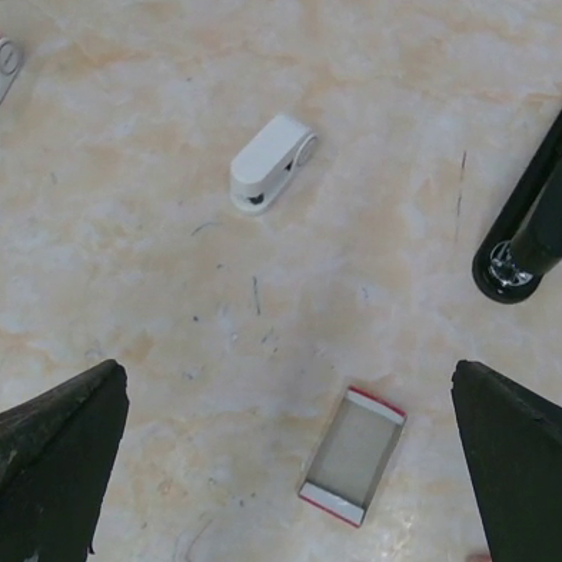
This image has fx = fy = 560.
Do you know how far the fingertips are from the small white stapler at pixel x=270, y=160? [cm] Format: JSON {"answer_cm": 20.1}
